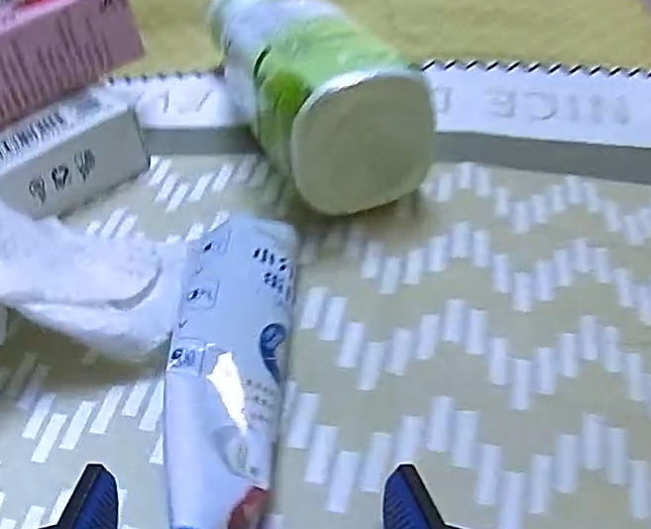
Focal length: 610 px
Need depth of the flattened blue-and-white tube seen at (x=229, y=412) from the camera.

approx. 128 mm

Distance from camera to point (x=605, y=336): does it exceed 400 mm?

no

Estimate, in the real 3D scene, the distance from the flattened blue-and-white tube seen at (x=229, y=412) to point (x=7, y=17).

approx. 194 mm

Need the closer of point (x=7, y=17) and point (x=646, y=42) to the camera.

point (x=7, y=17)

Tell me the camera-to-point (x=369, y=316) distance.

approx. 178 mm

